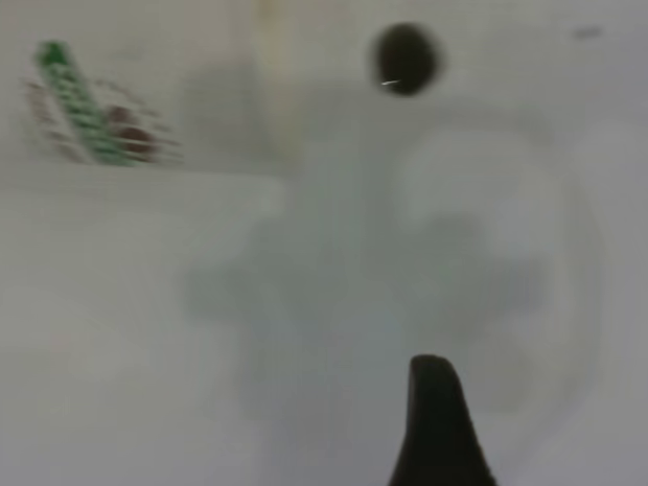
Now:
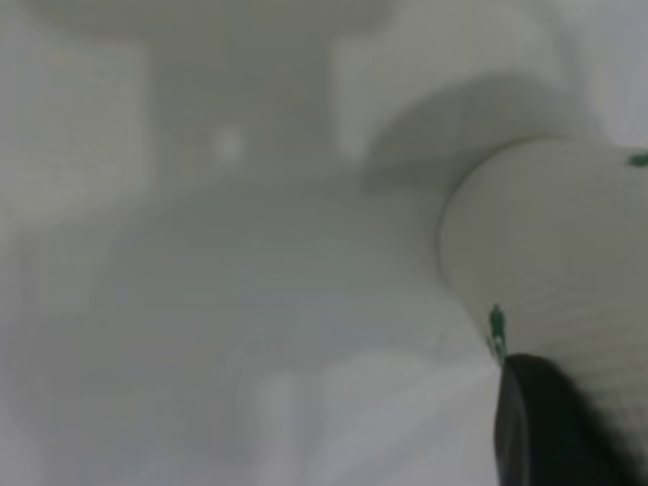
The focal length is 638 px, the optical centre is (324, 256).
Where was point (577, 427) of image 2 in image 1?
on the gripper
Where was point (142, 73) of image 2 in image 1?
out of view
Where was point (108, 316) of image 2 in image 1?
out of view
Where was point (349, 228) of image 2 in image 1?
[94, 191]
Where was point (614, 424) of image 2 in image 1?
on the gripper
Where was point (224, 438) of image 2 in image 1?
[52, 373]
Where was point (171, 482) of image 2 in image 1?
[23, 414]
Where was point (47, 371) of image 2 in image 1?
out of view
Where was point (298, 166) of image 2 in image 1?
[39, 154]
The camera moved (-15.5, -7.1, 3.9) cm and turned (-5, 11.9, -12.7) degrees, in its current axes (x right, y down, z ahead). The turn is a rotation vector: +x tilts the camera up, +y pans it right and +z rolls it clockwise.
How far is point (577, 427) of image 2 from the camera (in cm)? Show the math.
Same point in image 1: it moves with the camera, so can't triangulate
Estimated depth ≈ 9.7 cm
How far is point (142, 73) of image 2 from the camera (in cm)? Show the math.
Same point in image 1: out of view, so can't triangulate
Estimated depth ≈ 18.9 cm
